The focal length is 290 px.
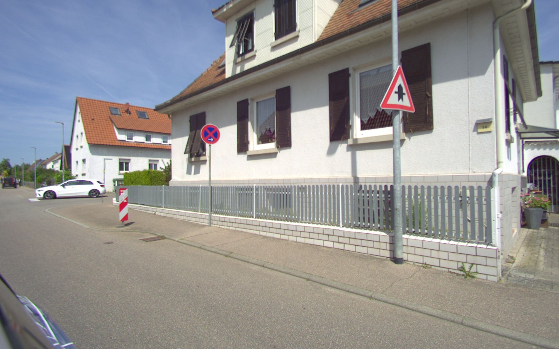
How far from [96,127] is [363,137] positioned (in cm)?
2987

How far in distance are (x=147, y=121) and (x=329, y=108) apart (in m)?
31.1

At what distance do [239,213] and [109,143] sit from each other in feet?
83.0

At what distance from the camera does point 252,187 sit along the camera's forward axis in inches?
307

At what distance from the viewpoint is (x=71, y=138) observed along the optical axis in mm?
32385

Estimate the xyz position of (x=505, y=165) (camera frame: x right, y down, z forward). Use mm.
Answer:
(3849, -149, 5034)

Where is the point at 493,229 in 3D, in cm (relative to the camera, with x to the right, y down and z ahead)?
(308, 77, 425)

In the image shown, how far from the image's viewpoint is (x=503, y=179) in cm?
492

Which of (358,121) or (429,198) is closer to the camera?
(429,198)

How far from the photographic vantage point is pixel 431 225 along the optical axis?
525cm

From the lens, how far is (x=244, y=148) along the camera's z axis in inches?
369

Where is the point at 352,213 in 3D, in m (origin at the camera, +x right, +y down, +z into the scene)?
(1.61, 0.83, 6.48)

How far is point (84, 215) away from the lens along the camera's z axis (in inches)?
477

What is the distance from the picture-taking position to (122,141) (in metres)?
28.9

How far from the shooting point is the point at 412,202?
16.3 feet

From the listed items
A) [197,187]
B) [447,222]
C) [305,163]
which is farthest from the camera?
[197,187]

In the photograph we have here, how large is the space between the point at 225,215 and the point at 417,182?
535 cm

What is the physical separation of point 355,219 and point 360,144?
66.0 inches

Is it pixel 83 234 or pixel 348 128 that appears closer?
pixel 348 128

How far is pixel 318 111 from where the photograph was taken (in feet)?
24.7

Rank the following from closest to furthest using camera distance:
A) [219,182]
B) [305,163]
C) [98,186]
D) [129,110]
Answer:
[305,163]
[219,182]
[98,186]
[129,110]

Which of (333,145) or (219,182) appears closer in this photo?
(333,145)

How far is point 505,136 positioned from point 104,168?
100 ft
